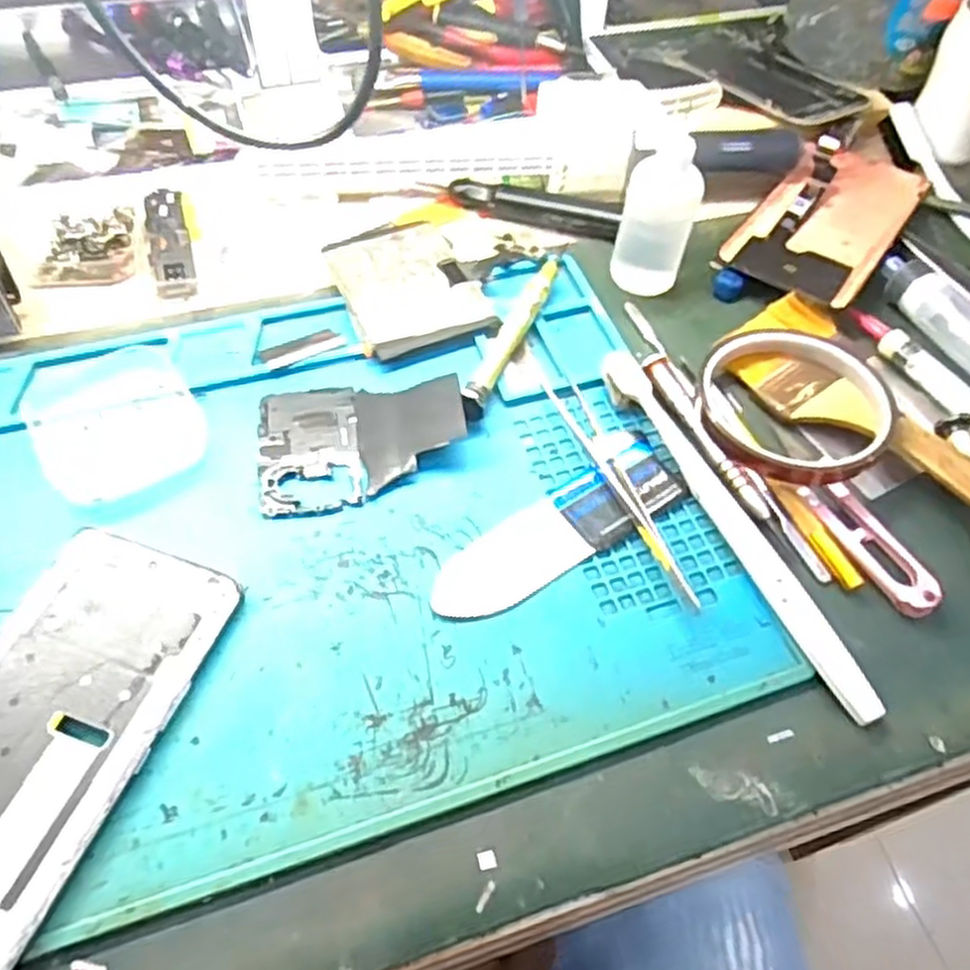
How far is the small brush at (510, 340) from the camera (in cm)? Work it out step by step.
Edge pixels: (555, 256), (465, 417)
Physical size parallel to the image plane ≈ 8.8 cm
Size in the image = sqrt((555 - 465)^2 + (417 - 256)^2) = 184 px
Focal length ≈ 790 px
Depth = focal length * physical size / size in the image = 790 * 8.8 / 184 = 37.8 cm
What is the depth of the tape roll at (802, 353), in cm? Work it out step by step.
Edge pixels: (700, 407), (896, 407)
Physical size parallel to the image plane ≈ 8.9 cm
Size in the image = 896 - 700 = 196 px
Depth = focal length * physical size / size in the image = 790 * 8.9 / 196 = 35.9 cm
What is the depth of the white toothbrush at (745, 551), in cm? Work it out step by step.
Edge pixels: (606, 354), (875, 721)
Physical size parallel to the image plane ≈ 19.0 cm
Size in the image = sqrt((875 - 606)^2 + (721 - 354)^2) = 455 px
Depth = focal length * physical size / size in the image = 790 * 19.0 / 455 = 33.0 cm
